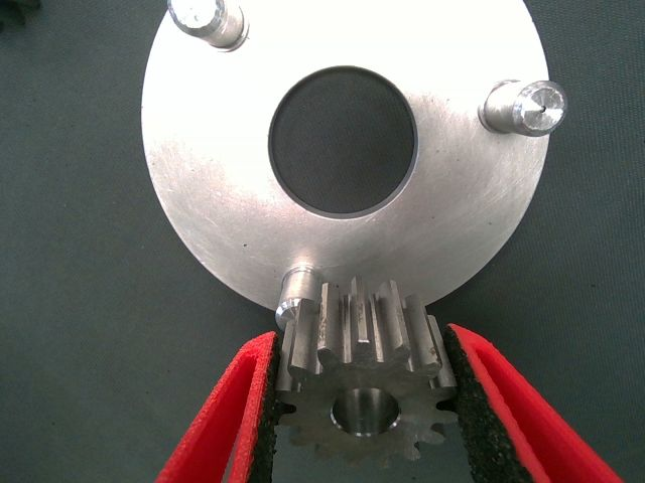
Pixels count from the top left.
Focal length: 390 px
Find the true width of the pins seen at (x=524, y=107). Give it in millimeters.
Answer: 14 mm
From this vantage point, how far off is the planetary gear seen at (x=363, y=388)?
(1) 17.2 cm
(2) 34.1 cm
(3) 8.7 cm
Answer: 3
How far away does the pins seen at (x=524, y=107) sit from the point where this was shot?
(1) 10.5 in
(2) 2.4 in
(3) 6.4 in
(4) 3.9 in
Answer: 4
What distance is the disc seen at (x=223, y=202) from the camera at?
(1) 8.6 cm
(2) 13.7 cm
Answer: 2
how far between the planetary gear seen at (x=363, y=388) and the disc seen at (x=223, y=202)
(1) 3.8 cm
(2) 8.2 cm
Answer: 2
